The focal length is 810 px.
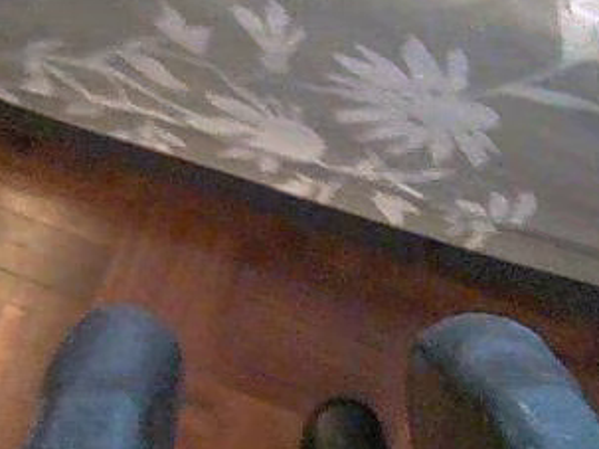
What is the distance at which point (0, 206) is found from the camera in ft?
2.24

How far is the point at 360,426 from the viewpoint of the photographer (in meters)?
0.62

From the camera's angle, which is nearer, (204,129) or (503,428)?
(503,428)

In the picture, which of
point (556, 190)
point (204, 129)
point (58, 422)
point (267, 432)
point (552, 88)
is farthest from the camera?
point (267, 432)

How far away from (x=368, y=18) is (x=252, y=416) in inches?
16.27

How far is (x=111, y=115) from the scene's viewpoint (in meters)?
0.47

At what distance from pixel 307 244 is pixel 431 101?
1.085 feet

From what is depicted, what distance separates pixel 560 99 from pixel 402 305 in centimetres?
36.4

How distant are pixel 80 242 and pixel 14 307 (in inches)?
3.13

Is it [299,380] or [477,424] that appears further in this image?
[299,380]

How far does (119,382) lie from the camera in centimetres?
7.7

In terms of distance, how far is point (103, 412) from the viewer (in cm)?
7.1

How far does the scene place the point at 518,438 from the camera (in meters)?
0.07

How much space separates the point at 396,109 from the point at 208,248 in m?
0.33

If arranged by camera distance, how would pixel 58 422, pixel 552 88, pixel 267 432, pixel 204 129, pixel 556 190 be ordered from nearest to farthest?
pixel 58 422, pixel 552 88, pixel 556 190, pixel 204 129, pixel 267 432

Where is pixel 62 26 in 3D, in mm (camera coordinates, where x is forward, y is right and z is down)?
(388, -115, -95)

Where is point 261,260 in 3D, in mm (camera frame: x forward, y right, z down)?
(680, -34, 31)

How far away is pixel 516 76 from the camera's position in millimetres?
330

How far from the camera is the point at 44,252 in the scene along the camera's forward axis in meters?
0.68

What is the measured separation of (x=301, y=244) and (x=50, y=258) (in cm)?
21.6

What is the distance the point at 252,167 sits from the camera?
0.48 m

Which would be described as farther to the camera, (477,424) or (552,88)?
(552,88)

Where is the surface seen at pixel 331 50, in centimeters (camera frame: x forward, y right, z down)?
(35.3, 1.2, -7.4)
